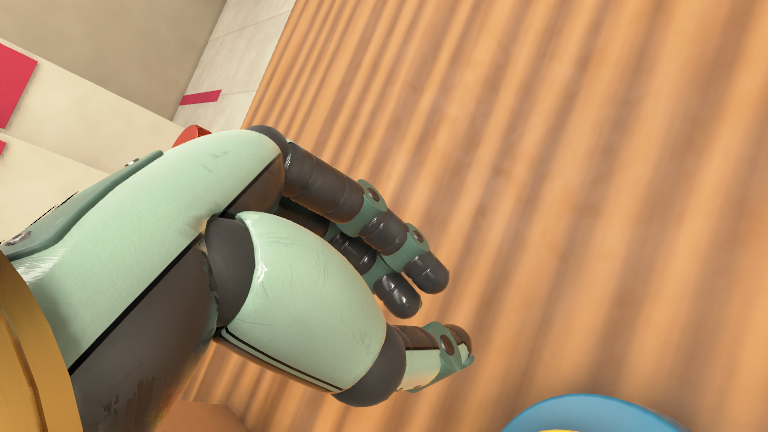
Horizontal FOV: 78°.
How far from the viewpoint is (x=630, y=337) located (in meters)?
0.271

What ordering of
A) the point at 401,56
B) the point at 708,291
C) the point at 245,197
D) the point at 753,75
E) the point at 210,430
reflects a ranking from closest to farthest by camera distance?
the point at 245,197
the point at 708,291
the point at 753,75
the point at 210,430
the point at 401,56

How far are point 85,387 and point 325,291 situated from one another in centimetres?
3.8

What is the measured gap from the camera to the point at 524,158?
367 mm

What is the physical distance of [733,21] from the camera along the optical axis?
0.294m

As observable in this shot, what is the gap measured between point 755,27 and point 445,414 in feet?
1.028

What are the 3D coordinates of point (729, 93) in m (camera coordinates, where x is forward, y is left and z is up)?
(0.281, -0.204, 0.072)

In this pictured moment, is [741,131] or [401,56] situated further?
[401,56]

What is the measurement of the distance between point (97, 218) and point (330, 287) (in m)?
0.037

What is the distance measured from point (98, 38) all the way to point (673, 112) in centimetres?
449.3

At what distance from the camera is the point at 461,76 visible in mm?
452

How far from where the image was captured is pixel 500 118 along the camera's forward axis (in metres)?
0.399

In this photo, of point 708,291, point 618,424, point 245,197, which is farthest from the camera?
point 708,291

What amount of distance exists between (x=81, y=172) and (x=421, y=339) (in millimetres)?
2495

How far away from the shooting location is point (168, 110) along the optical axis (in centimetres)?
421.2

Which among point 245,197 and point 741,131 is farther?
point 741,131

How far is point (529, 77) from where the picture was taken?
39.3 cm

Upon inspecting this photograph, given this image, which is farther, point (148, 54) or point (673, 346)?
point (148, 54)

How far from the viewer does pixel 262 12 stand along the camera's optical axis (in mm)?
3582

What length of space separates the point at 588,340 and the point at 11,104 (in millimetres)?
3422

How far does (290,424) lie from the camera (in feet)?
1.463

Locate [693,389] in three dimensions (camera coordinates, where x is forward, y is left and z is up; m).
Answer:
(0.243, -0.158, -0.088)

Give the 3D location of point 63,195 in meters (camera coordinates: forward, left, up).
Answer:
(2.141, 1.441, 0.092)
